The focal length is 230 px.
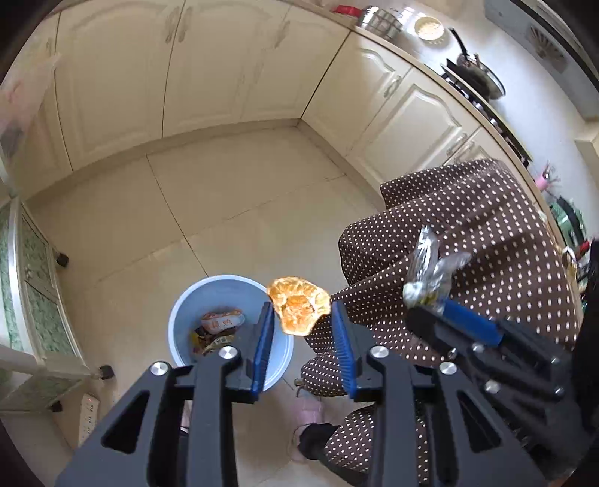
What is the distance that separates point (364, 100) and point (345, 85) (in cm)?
14.2

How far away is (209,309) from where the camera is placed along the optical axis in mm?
512

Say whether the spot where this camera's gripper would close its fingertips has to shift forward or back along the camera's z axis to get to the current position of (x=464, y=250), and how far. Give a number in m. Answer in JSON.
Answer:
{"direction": "forward", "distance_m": 0.080}

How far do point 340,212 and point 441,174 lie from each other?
72.2 centimetres

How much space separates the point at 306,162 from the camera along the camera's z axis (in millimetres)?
1199

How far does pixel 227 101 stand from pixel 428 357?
1.12m

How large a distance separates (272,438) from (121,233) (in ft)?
2.69

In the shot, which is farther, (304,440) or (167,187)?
(167,187)

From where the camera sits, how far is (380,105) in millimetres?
924

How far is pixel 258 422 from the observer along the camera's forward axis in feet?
1.73

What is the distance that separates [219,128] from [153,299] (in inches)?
33.09

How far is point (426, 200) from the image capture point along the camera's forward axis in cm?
31.1

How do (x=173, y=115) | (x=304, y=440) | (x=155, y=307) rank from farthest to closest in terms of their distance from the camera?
(x=173, y=115)
(x=155, y=307)
(x=304, y=440)

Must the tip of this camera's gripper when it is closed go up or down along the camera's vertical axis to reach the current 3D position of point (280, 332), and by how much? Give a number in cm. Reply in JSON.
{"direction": "down", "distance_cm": 14.1}

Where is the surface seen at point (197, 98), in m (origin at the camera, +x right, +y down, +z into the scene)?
(-0.428, -0.622, 0.722)

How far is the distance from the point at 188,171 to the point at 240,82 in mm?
455

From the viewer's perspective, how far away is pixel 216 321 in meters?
0.56

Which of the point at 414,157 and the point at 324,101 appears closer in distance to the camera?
the point at 414,157

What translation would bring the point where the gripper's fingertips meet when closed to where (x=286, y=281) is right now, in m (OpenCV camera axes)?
(-0.009, -0.016, 0.008)

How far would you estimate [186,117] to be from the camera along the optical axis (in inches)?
30.25

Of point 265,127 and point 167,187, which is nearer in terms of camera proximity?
point 167,187

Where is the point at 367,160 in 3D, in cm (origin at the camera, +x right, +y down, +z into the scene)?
(35.2, -48.2, 112.9)

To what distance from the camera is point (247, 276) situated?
0.75 m

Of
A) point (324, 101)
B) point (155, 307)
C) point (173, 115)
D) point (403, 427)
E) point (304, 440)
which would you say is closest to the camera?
point (403, 427)

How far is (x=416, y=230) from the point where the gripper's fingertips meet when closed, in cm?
26.8

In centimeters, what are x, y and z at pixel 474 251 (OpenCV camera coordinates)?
(18.8, 0.1, 19.8)

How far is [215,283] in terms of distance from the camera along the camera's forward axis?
0.44m
